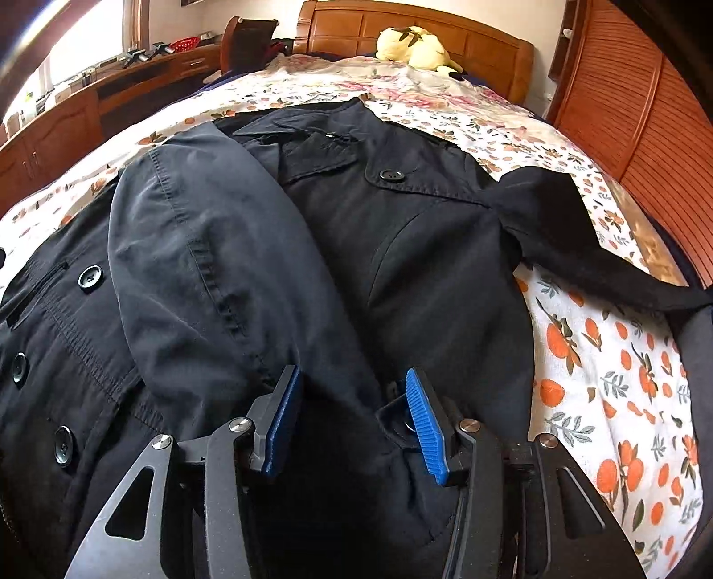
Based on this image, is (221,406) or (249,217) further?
(249,217)

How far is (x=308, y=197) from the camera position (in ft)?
0.62

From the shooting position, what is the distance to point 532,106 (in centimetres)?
123.8

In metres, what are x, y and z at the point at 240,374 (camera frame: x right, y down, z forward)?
(-0.050, 0.028, 0.113)

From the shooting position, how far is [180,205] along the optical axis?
0.538 ft

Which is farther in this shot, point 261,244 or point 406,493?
point 261,244

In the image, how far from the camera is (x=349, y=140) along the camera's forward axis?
0.24m

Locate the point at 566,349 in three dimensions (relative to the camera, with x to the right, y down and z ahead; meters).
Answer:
(0.136, 0.026, 0.142)

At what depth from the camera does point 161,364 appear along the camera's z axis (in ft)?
0.35

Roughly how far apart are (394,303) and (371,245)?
0.04 m

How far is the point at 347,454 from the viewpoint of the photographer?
10.6 cm

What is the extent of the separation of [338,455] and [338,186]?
180mm

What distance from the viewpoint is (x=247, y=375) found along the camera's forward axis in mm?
114

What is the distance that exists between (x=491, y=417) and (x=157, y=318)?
17.4 cm

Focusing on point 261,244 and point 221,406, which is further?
point 261,244

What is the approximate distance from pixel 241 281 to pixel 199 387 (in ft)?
0.19

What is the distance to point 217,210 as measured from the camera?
0.526ft

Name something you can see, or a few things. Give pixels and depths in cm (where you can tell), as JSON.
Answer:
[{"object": "folded sleeve", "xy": [201, 249], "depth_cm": 14.3}, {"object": "orange-print sheet", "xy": [624, 356]}]
